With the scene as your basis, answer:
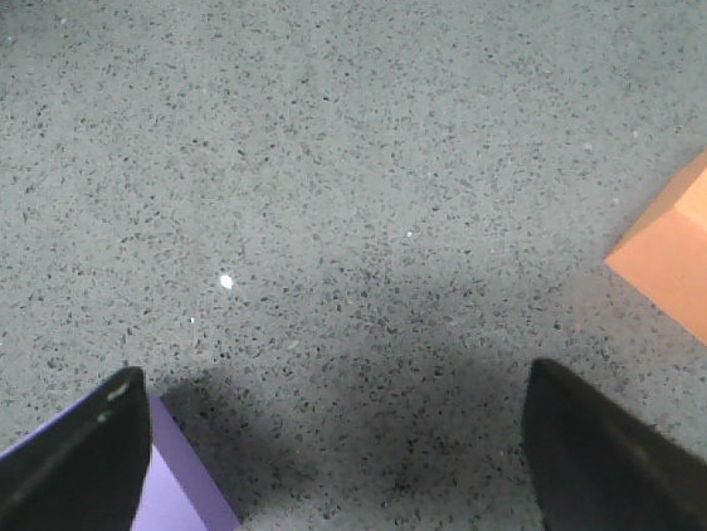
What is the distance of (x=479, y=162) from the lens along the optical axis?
0.292 metres

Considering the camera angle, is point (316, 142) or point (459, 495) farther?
point (316, 142)

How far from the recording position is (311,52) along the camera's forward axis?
0.307 meters

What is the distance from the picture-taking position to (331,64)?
305 millimetres

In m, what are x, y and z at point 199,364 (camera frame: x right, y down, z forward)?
(-0.064, 0.041, 0.258)

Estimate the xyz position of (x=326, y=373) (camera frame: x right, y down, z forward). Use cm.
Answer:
(-1.1, 4.5, 25.9)

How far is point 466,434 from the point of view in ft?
0.836

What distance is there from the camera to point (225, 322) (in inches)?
10.38

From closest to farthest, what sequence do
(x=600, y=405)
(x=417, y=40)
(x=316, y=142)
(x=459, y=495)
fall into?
(x=600, y=405)
(x=459, y=495)
(x=316, y=142)
(x=417, y=40)

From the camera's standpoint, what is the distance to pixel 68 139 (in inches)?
11.26

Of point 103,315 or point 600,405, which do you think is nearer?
point 600,405

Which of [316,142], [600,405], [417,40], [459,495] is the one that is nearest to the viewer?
[600,405]

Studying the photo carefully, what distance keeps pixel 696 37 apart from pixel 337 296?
23.0 cm

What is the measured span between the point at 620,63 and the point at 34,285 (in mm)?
296

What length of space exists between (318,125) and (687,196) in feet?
0.518

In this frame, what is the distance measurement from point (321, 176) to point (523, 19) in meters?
0.138

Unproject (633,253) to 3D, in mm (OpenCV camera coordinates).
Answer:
(115, -5, 260)

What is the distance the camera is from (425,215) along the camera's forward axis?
0.283 m

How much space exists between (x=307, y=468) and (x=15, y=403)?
12.0 centimetres

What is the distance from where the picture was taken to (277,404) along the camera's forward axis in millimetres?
255

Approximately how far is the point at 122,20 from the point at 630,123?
0.256 metres

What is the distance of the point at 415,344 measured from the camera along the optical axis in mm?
265
